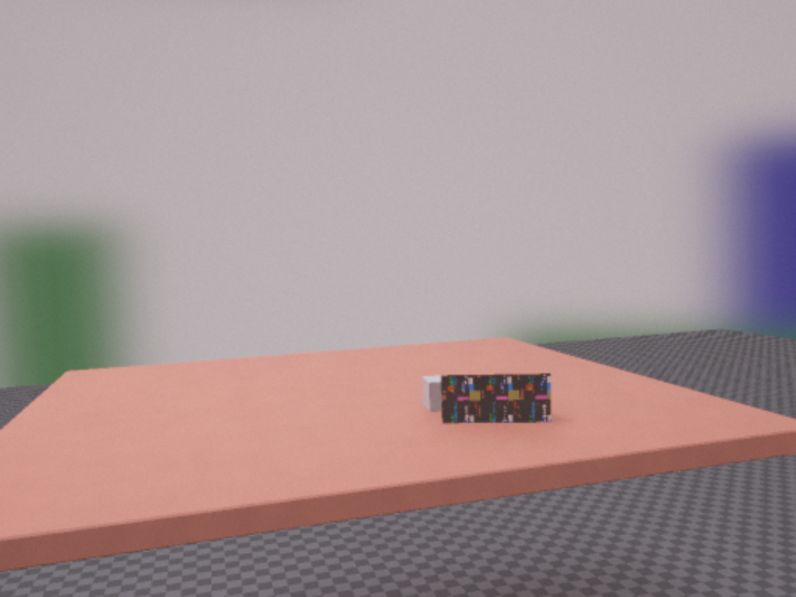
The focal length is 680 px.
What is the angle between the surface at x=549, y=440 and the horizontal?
0°
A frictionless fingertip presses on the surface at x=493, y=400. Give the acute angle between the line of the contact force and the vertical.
90°
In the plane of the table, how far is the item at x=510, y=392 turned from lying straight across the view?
5°
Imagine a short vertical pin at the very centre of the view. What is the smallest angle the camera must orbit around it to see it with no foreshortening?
5°
